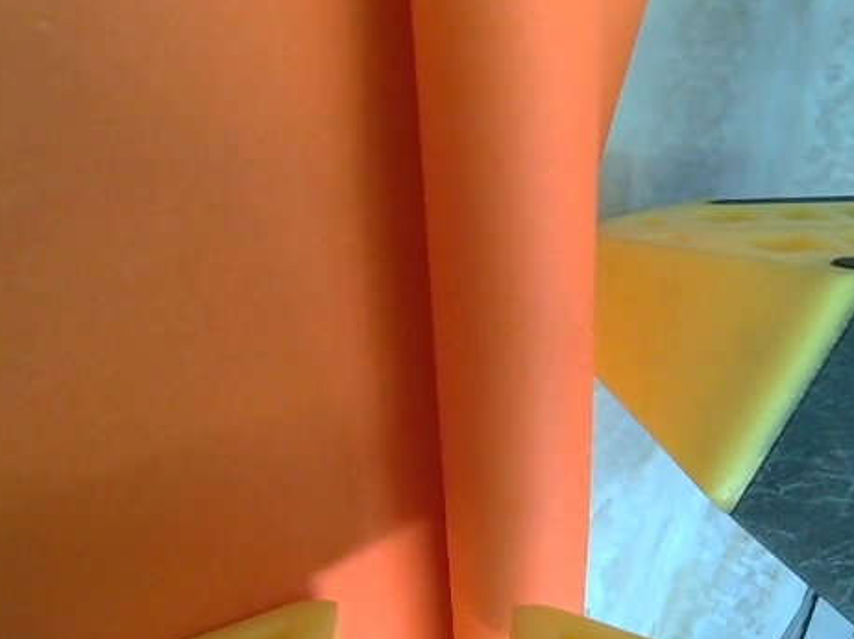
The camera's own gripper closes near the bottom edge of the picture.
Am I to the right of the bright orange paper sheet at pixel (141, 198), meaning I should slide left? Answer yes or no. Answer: yes
